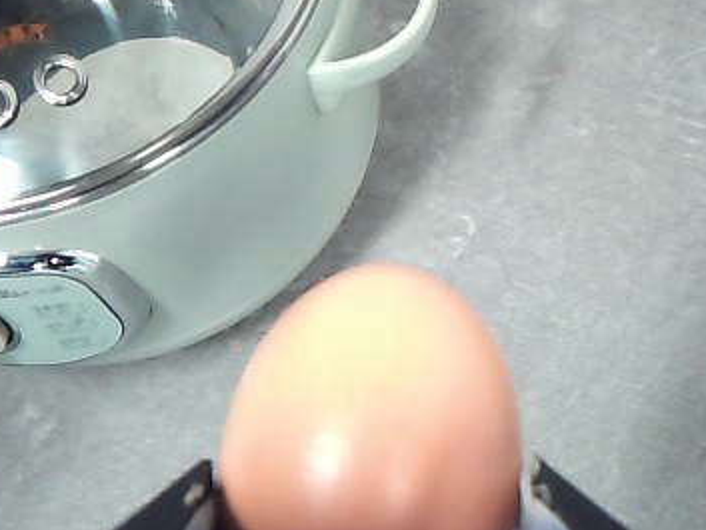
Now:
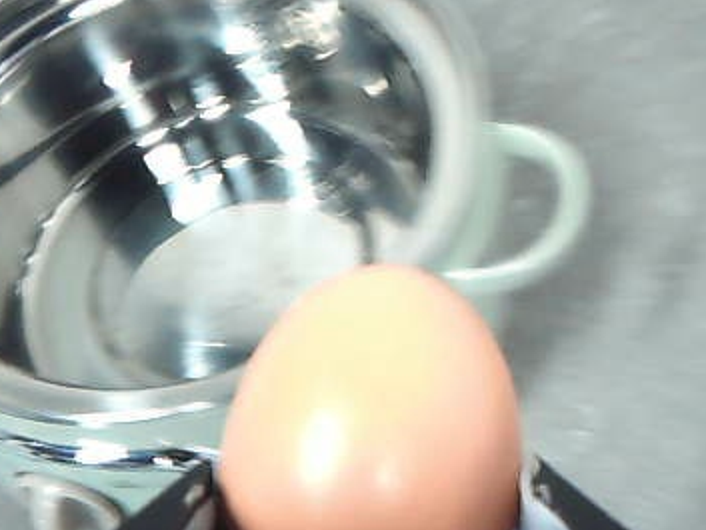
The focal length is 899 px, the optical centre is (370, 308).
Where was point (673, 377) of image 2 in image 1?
[547, 181]
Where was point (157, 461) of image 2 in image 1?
[37, 265]
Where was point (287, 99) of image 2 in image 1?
out of view
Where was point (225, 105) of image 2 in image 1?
out of view
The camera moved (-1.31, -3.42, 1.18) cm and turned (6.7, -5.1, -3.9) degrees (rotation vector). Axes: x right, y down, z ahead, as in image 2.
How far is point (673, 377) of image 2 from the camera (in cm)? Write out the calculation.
In image 1: (547, 181)
Lens distortion: small
Without the rotation = (547, 181) rotated by (-6.7, 5.1, 3.9) degrees = (635, 301)
Disparity in y = 301 - 377 = -76 px
Pixels from centre = 301 - 308 = -7 px
Depth = (focal length · move down - pixels from centre · move ahead) / disparity = (899 · (-3.42) - (-7) · 1.18) / (-76) = (-3074.58 - (-8.26)) / (-76) = -3066.32 / (-76) = 40.3 cm
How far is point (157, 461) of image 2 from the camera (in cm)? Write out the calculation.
In image 1: (37, 265)
Lens distortion: small
Without the rotation = (37, 265) rotated by (-6.7, 5.1, 3.9) degrees = (125, 351)
Disparity in y = 351 - 461 = -110 px
Pixels from centre = 351 - 308 = 43 px
Depth = (focal length · move down - pixels from centre · move ahead) / disparity = (899 · (-3.42) - 43 · 1.18) / (-110) = (-3074.58 - 50.74) / (-110) = -3125.32 / (-110) = 28.4 cm
